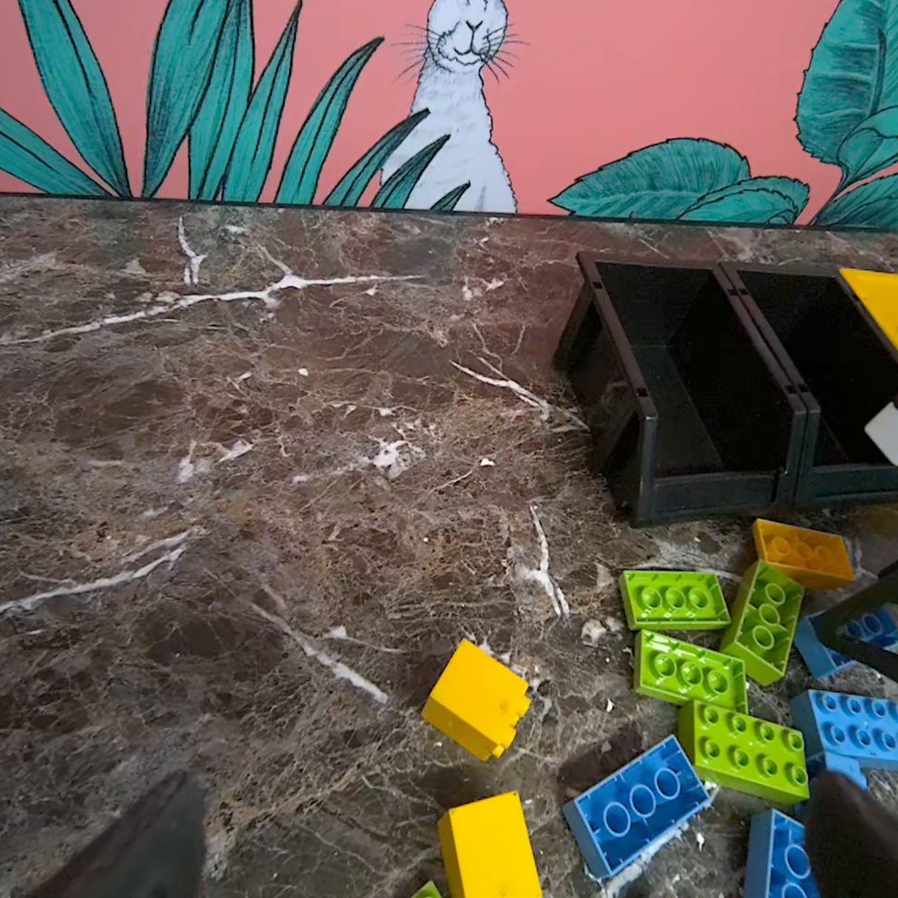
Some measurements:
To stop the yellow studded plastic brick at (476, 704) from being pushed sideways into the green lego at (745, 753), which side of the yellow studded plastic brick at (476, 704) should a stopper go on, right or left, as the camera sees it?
right
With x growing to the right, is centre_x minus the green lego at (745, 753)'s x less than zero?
yes
